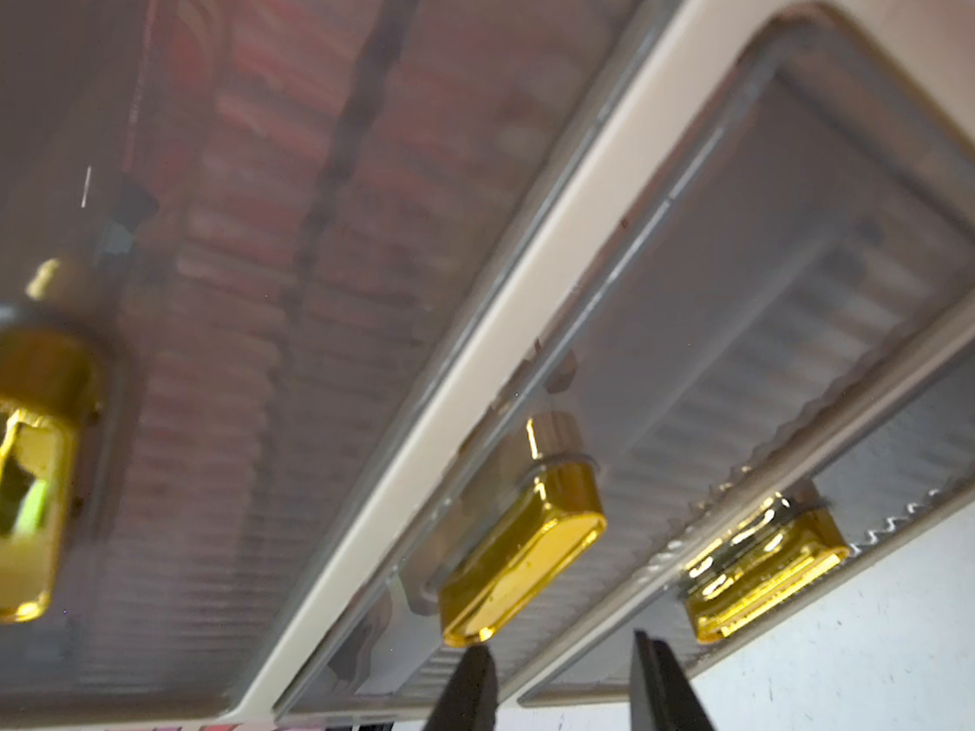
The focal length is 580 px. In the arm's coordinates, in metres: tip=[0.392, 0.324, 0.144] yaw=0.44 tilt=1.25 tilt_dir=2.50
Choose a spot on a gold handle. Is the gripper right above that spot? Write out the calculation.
Gold handle: at (4, 431)
Where the gripper would land: (965, 693)
Gap right in the picture ≈ 0.000 m
Gap up in the picture ≈ 0.020 m
Picture right, in the arm's axes = (cos(yaw), sin(yaw)) = (cos(0.44), sin(0.44)) = (0.905, 0.426)
Picture up, in the arm's axes = (-sin(yaw), cos(yaw)) = (-0.426, 0.905)
Move = gap right × picture right + gap up × picture up = 0.000 × (0.905, 0.426) + 0.020 × (-0.426, 0.905) = (-0.009, 0.018) m
Target = tip + move = (0.392, 0.324) + (-0.009, 0.018) = (0.383, 0.342) m
Distance to move = √((-0.009)² + 0.018²) = 0.02012 m
Lined up (within 0.02 m)? 0.02012 ≥ 0.02, so no
